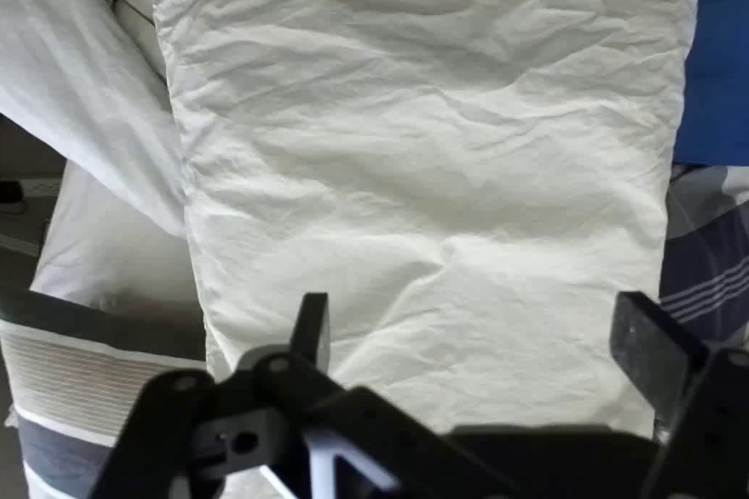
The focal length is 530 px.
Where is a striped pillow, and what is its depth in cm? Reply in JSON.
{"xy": [83, 353], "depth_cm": 53.8}
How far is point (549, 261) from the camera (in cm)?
47.1
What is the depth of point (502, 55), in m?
0.389
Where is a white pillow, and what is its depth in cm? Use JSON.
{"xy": [29, 39], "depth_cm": 44.8}
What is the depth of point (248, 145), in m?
0.406
